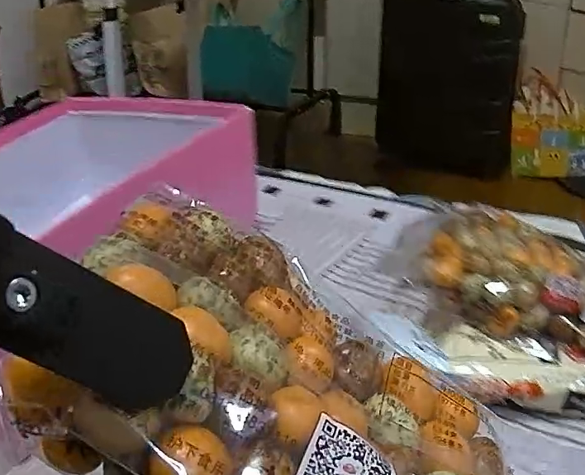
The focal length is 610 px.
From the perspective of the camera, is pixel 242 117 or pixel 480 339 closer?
pixel 480 339

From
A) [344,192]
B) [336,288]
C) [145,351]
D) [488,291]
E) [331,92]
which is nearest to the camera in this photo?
[145,351]

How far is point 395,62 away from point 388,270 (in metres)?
1.21

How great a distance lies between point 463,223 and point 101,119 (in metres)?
0.32

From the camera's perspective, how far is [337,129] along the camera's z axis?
1.87 m

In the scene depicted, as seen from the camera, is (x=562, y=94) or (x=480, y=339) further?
(x=562, y=94)

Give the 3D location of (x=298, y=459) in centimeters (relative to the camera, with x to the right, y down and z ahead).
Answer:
(0.1, 3.9, 10.5)

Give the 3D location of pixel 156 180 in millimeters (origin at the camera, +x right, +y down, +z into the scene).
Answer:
(-81, -36, 367)

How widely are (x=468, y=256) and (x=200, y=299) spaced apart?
24.2 cm

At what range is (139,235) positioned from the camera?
126 mm

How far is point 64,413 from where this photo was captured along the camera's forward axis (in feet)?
0.32

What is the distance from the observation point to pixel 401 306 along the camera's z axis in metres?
0.40

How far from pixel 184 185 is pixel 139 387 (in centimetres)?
31.8

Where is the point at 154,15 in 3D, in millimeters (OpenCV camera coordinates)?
(-368, -614, 1577)

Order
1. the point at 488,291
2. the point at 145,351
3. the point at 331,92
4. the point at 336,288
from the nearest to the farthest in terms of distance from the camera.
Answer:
the point at 145,351
the point at 488,291
the point at 336,288
the point at 331,92

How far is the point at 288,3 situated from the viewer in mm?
1595

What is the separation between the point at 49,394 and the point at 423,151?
1.60 metres

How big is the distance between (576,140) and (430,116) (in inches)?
16.72

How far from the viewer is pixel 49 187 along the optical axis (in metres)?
0.54

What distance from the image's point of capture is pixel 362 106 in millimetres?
1815

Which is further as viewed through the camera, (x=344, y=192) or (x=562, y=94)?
(x=562, y=94)

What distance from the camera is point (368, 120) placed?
1.83 meters

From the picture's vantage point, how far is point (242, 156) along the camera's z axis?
45.3cm
